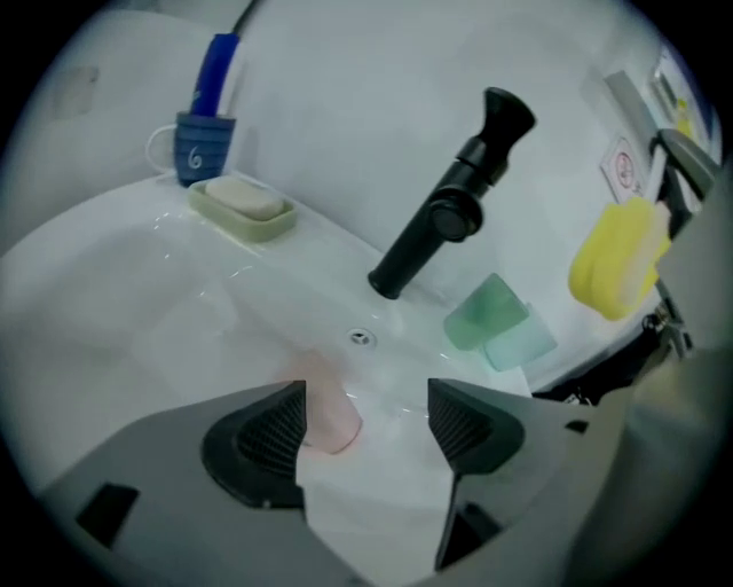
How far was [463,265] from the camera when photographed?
0.847 ft

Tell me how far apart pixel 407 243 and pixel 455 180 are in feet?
0.266

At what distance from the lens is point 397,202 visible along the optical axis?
0.815 feet

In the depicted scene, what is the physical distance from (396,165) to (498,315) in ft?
0.805

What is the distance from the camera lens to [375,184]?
0.792 feet

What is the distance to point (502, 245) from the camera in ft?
0.742

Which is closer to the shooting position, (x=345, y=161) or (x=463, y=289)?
(x=345, y=161)

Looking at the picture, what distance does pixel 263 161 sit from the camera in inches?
9.78

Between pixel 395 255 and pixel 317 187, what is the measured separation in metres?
0.191

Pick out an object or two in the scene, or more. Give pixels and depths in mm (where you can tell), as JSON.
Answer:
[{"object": "green cup", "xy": [487, 308], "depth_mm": 178}, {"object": "drain", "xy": [360, 338]}, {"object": "blue mug", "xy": [204, 142]}, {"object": "soap dish", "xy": [243, 226]}, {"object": "pale pink translucent cup", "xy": [328, 414]}, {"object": "black faucet", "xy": [452, 206], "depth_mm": 134}]

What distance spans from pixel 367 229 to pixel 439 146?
0.171 m

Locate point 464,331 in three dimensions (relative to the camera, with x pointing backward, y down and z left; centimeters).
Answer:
(-20.2, 5.0, -12.2)

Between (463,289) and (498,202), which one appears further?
(463,289)

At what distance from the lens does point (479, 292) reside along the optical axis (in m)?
0.189

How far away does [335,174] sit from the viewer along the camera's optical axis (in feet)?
0.804

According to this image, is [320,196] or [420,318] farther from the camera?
[320,196]

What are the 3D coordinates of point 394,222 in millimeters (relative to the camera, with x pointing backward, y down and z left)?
(-267, -114, -42)

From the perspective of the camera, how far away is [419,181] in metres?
0.225
